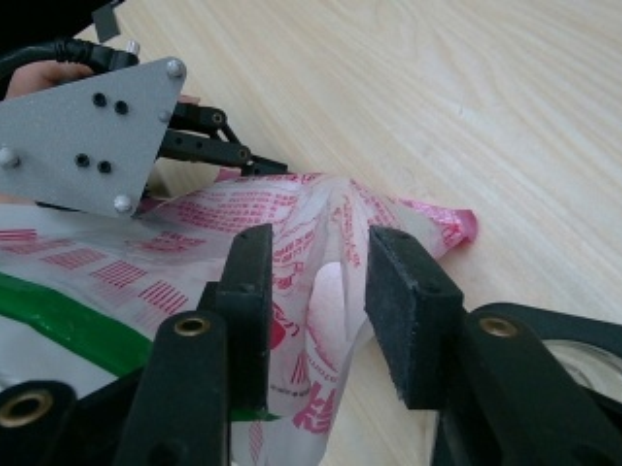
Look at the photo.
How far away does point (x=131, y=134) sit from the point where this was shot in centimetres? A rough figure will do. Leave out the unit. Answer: 14
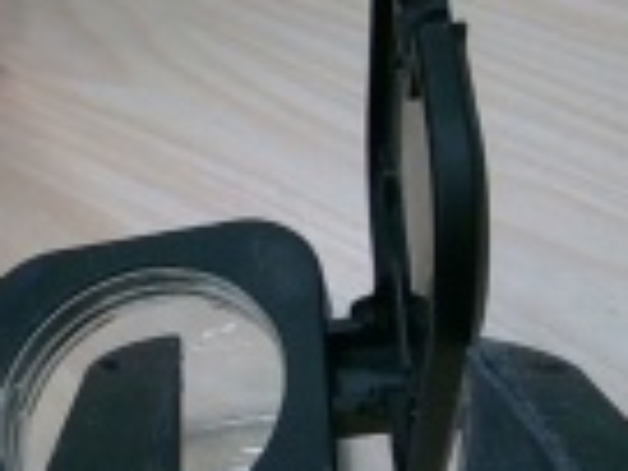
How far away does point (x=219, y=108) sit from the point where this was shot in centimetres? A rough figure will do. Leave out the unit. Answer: 34
